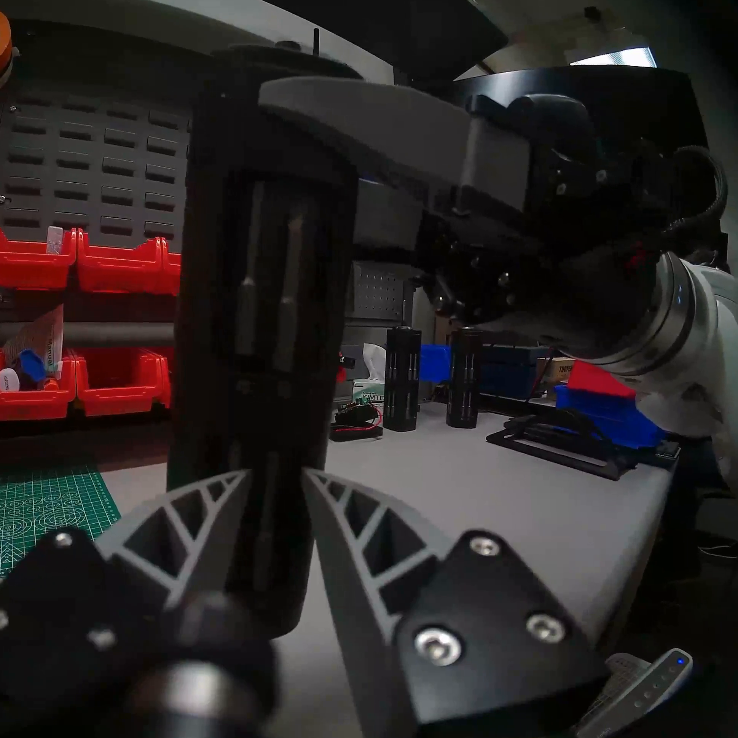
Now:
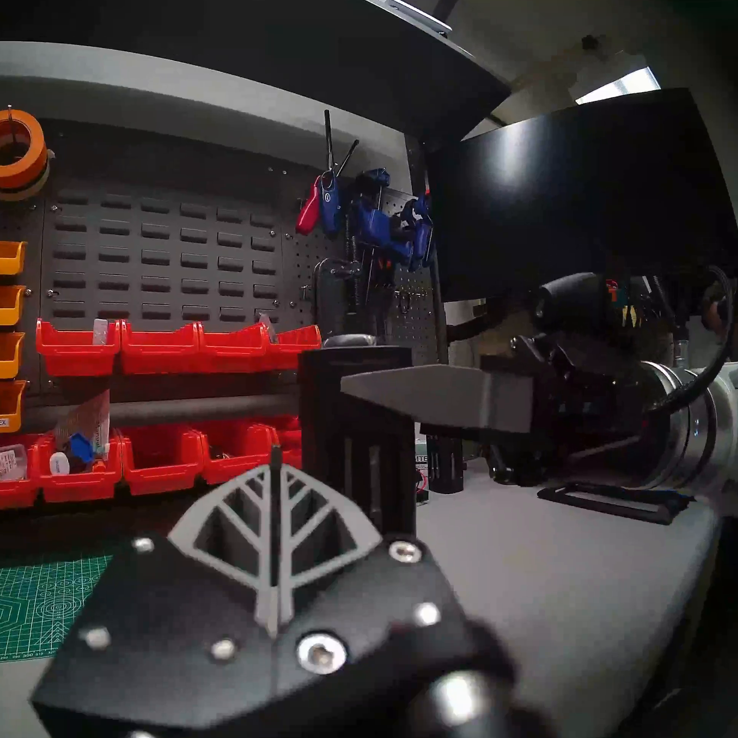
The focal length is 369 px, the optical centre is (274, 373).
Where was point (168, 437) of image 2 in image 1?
[126, 360]
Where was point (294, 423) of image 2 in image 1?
hidden
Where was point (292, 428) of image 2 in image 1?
hidden
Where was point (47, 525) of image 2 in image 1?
out of view
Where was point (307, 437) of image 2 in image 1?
moved
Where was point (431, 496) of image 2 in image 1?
[385, 433]
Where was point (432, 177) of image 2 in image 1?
hidden
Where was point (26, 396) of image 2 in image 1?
out of view
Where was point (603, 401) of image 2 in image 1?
moved
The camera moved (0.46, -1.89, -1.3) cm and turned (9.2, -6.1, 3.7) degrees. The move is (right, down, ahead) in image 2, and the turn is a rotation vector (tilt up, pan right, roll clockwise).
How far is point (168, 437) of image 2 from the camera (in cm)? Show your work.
In image 1: (126, 360)
Lens distortion: small
Without the rotation = (126, 360) rotated by (-9.2, 6.1, -3.7) degrees = (170, 427)
Shift in y = 427 − 437 = -10 px
Pixels from centre = 427 − 373 = 54 px
Depth = (focal length × move down − pixels from centre × move ahead) ÷ shift = (369 × (-1.89) − 54 × (-1.3)) ÷ (-10) = (-697.41 − (-70.2)) ÷ (-10) = -627.21 ÷ (-10) = 62.7 cm
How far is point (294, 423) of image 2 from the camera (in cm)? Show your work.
In image 1: hidden, so can't triangulate
Estimated depth ≈ 62.5 cm
